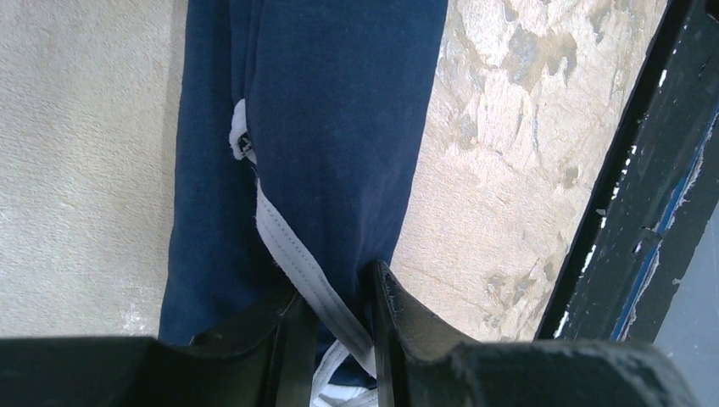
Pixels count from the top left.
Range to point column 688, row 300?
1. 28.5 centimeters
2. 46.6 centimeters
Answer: 1
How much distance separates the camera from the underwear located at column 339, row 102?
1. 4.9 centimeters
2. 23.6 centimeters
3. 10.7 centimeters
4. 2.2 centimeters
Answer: 3
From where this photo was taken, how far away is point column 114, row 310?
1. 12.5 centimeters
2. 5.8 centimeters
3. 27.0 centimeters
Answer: 1
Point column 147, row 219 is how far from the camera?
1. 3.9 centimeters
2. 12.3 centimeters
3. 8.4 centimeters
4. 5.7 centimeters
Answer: 2
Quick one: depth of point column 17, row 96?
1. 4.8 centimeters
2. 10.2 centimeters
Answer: 2
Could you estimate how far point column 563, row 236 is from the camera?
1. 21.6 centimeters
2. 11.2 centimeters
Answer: 1
